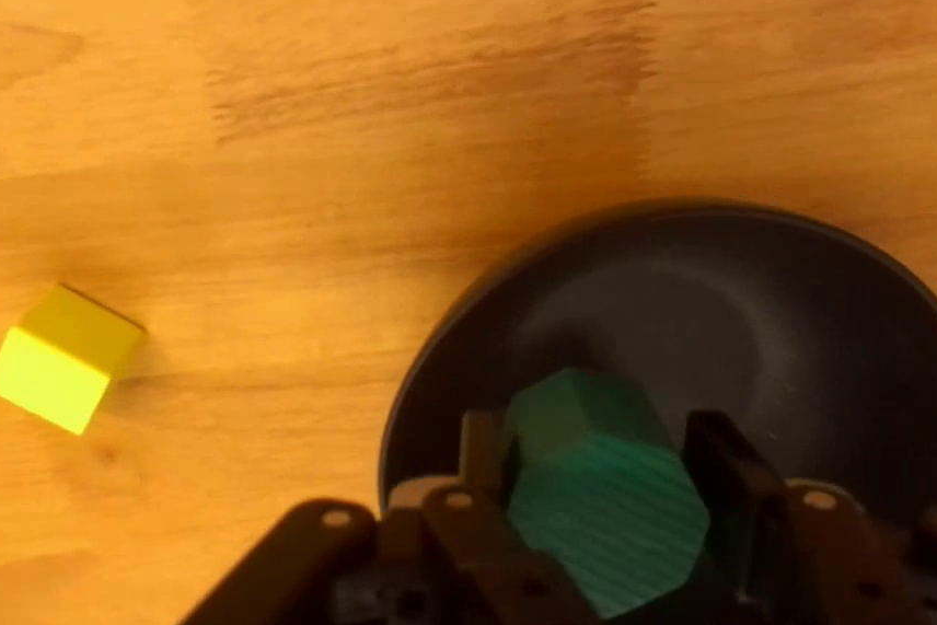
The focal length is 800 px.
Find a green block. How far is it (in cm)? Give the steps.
Location: (604, 516)
Edges: (536, 383), (654, 599)
Span in the image = √((654 − 536)² + (599 − 383)²) = 246 px
Actual span ≈ 4.9 cm
Depth = focal length × actual span ÷ span in the image = 800 × 4.9 ÷ 246 = 15.9 cm
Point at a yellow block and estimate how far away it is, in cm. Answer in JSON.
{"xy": [65, 358], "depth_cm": 26.2}
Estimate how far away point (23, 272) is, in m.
0.277
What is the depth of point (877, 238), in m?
0.263
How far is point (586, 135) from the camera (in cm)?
25.0
